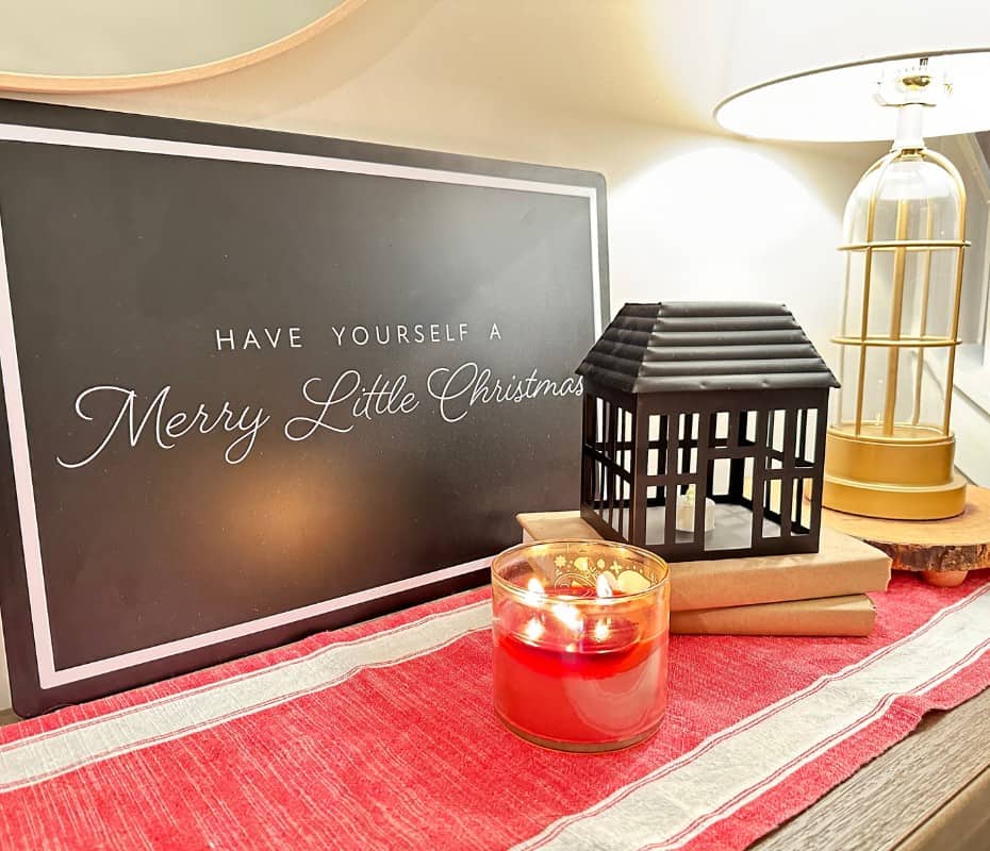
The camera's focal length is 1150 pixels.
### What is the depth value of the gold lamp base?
Looks like 82.6 cm.

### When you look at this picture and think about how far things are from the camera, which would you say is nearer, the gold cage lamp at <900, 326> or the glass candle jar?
The glass candle jar is in front.

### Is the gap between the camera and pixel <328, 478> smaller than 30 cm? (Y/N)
N.

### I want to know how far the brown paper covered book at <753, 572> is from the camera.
Estimated at 68.4 cm.

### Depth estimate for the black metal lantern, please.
The depth is 68.3 cm.

